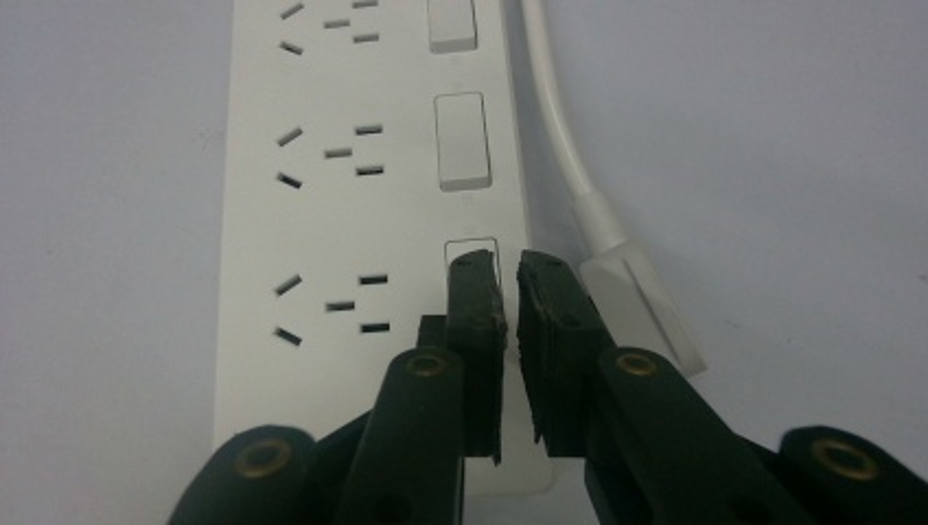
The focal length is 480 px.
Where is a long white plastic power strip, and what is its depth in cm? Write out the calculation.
Position in the image: (375, 169)
Edge pixels: (224, 247), (526, 247)
Span in the image = 526 − 224 = 302 px
True span ≈ 8.3 cm
Depth = focal length × true span / span in the image = 480 × 8.3 / 302 = 13.2 cm
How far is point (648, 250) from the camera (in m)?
0.147
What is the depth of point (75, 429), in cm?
14.7
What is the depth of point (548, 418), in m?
0.073
